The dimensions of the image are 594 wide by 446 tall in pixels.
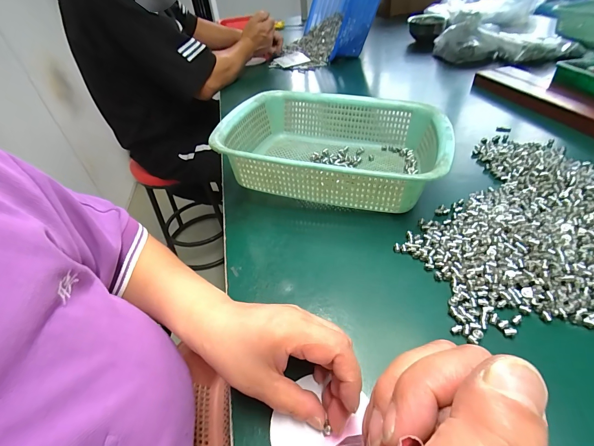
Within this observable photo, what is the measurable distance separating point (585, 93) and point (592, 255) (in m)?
0.449

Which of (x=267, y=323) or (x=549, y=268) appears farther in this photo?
(x=549, y=268)

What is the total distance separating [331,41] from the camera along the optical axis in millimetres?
1024

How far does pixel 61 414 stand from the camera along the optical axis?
155 millimetres

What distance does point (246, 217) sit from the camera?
40.7cm

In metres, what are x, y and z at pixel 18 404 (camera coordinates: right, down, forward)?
(-0.132, 0.086, 0.146)

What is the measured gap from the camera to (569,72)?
0.601 metres

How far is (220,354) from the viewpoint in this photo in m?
0.214

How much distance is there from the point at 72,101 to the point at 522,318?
71.73 inches

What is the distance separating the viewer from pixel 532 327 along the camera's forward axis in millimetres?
265

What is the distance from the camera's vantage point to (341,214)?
419mm

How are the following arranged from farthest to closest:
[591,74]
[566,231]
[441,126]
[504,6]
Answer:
[504,6] > [591,74] > [441,126] > [566,231]

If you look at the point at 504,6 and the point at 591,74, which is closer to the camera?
the point at 591,74

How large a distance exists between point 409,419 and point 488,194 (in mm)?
380

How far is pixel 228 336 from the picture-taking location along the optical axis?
0.712 ft

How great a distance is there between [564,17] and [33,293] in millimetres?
1361

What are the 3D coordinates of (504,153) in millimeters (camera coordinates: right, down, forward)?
(315, -106, 468)

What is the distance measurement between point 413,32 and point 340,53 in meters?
0.266

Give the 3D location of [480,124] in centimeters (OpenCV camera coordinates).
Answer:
(43.4, -23.2, 73.1)

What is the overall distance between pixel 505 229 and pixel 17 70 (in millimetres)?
1814

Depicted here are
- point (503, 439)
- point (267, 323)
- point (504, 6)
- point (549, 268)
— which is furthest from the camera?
point (504, 6)

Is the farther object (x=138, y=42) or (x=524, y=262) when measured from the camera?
(x=138, y=42)

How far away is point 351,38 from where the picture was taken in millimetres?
960
